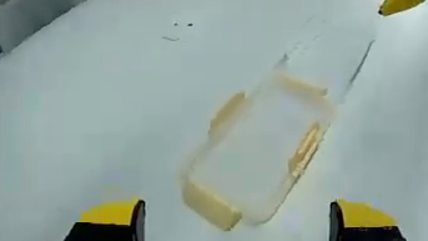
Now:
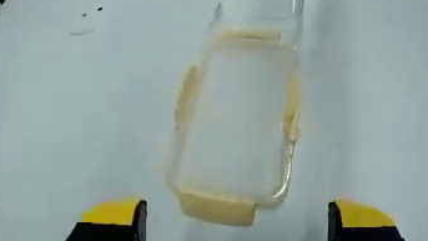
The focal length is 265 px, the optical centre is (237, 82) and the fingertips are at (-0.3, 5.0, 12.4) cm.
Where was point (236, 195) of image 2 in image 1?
[228, 200]
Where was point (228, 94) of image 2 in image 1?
[262, 124]
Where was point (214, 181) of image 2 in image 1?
[216, 186]
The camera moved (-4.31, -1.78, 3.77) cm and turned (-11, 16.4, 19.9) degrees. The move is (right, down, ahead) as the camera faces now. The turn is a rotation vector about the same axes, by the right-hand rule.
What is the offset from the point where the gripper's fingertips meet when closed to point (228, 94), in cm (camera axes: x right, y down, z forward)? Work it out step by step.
Same point in image 1: (262, 124)
Lens distortion: small
Without the rotation = (262, 124) rotated by (11, -16.4, -19.9) degrees = (191, 76)
Disparity in x = 191 - 228 = -37 px
Pixels from centre = 191 - 237 = -46 px
Depth = (focal length * move right - pixels from centre * move ahead) / disparity = (265 * (-4.31) - (-46) * 3.77) / (-37) = (-1142.15 - (-173.42)) / (-37) = -968.73 / (-37) = 26.2 cm
Right of the camera = (x - centre x) * depth / focal length = (228 - 237) * 26.2 / 265 = -0.9 cm
Down from the camera = (y - centre y) * depth / focal length = (94 - 82) * 26.2 / 265 = 1.2 cm
Offset = (right, down, depth) - fingertips = (-0.9, 1.2, 26.2) - (-0.3, 5.0, 12.4) = (-0.6, -3.8, 13.8) cm
Between the fingers? no
